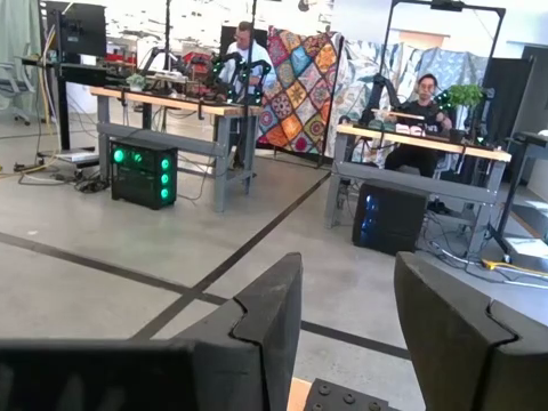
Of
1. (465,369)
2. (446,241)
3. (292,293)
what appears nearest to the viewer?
(465,369)

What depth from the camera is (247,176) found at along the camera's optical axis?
3658mm

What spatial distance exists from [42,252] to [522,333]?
251.2 cm

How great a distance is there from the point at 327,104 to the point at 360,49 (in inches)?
31.96

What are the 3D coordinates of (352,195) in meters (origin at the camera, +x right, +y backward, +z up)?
(0.706, -3.268, 0.087)

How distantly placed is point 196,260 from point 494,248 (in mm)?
2342

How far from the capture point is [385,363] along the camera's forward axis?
62.84 inches

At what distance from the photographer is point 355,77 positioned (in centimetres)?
475.7

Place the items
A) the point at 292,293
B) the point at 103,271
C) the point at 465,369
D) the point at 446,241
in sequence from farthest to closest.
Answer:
the point at 446,241, the point at 103,271, the point at 292,293, the point at 465,369

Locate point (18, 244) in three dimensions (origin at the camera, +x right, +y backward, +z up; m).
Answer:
(-1.447, -2.233, -0.226)

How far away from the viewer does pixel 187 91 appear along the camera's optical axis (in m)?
3.141

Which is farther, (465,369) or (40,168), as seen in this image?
(40,168)

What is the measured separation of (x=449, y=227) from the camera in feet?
9.839

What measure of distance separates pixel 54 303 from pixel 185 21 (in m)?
3.265

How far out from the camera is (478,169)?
8.977 ft

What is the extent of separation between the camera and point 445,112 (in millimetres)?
2797

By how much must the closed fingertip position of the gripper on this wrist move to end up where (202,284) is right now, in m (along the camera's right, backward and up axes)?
(-0.400, -1.928, -0.409)

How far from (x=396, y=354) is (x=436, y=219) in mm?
1647

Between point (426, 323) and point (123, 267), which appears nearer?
point (426, 323)

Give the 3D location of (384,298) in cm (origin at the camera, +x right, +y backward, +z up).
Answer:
(63.8, -207.7, -53.8)

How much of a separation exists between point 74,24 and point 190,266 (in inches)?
107.18

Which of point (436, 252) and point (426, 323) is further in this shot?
point (436, 252)

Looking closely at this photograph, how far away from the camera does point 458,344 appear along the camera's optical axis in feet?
0.210

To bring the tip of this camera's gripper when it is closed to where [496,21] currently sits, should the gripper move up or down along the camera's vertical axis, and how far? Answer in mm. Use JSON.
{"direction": "up", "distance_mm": 1675}

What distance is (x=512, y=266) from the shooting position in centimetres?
253.0

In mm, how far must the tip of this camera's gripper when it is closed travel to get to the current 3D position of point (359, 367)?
1642

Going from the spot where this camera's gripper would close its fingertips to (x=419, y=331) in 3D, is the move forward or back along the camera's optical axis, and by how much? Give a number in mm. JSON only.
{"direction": "back", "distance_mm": 26}
